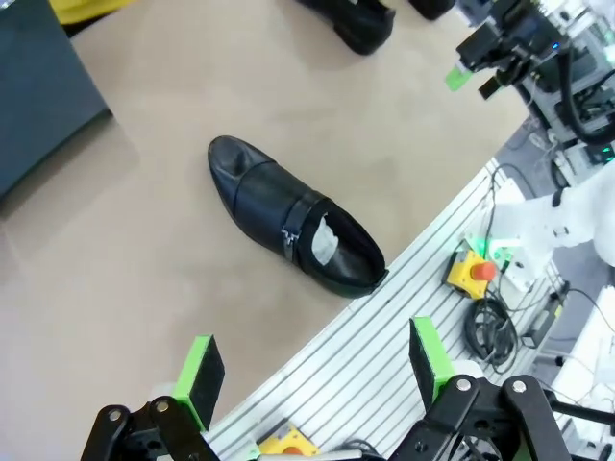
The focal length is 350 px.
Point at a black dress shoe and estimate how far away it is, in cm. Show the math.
Location: (276, 210)
Edge pixels: (208, 161), (381, 282)
Span in the image = sqrt((381 - 208)^2 + (282 - 161)^2) = 211 px
Physical span: about 25.8 cm
Depth = focal length * physical span / span in the image = 350 * 25.8 / 211 = 42.8 cm
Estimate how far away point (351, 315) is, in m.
0.62
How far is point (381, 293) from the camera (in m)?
0.64
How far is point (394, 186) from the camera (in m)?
0.52
